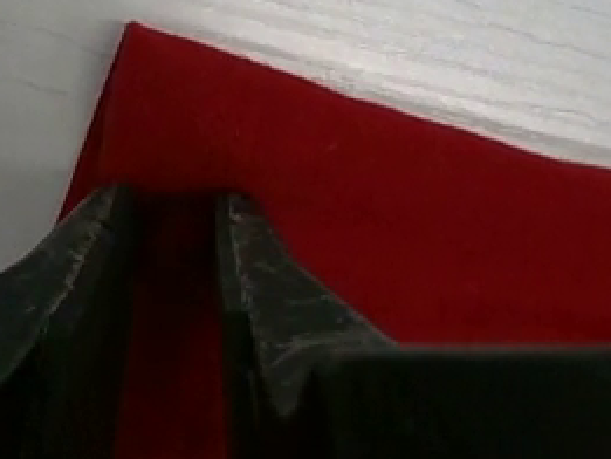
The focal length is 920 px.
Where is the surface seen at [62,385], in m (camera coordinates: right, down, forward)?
(-0.019, 0.012, 0.072)

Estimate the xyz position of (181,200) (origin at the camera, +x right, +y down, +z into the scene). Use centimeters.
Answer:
(-2.1, -0.5, 15.4)

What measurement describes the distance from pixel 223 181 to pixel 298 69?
23mm

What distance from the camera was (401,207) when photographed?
16.4 centimetres

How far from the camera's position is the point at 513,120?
169 mm

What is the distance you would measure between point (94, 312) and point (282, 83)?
7.4 centimetres

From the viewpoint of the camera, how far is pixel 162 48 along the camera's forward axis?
0.15 metres

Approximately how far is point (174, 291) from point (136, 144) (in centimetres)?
5.9

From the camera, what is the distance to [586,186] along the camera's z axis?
171 millimetres

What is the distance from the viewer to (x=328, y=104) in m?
0.16

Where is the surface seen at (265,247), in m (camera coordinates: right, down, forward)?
(-0.005, 0.002, 0.122)

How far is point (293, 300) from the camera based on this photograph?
0.10 metres

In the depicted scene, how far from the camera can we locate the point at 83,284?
0.10 m

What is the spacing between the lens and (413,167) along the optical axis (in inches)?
6.44

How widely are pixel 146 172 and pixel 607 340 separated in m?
0.09

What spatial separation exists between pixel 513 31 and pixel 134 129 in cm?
7.0

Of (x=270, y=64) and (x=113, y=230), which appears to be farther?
(x=270, y=64)

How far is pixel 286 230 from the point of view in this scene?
0.527 feet

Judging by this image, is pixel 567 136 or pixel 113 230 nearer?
pixel 113 230

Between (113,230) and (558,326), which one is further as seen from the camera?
(558,326)
